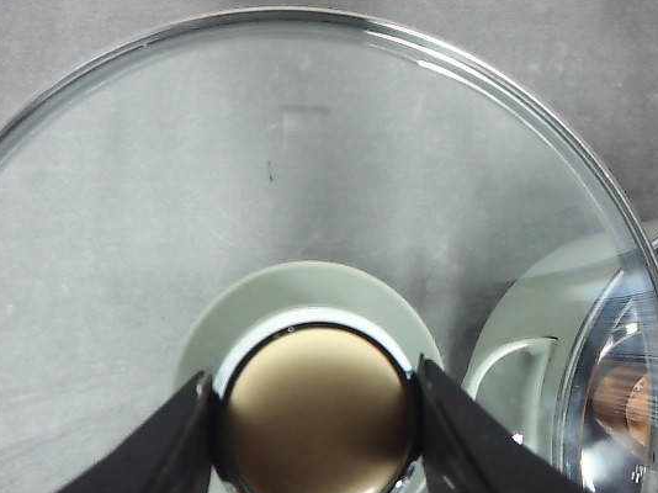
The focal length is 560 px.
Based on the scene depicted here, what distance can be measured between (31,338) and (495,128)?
13.67 inches

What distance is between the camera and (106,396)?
361 mm

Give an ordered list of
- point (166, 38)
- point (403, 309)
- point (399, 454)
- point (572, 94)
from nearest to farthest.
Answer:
point (399, 454), point (403, 309), point (166, 38), point (572, 94)

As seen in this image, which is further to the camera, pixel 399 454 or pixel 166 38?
pixel 166 38

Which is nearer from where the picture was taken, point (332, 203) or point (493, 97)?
point (493, 97)

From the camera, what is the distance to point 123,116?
15.45 inches

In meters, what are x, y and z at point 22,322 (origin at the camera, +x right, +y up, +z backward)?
(-0.200, -0.049, -0.365)

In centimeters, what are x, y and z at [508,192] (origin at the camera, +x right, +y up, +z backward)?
(12.7, 3.8, -39.7)

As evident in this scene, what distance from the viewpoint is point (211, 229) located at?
384 mm

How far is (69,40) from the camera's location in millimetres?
398

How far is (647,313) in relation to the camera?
7.12 inches

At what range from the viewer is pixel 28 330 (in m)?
0.36

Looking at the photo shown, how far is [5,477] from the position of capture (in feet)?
1.14

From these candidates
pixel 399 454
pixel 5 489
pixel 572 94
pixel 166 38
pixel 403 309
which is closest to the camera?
pixel 399 454

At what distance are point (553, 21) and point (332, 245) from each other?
0.785 feet

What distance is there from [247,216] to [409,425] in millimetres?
289

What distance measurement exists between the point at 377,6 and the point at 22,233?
0.979 ft

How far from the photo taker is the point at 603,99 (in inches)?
16.40

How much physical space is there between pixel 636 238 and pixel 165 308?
0.29 metres

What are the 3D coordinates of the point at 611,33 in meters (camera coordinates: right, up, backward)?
(0.213, 0.160, -0.425)

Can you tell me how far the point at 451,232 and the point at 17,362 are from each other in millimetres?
301

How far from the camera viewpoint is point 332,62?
0.41m

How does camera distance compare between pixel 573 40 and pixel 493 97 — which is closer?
pixel 493 97
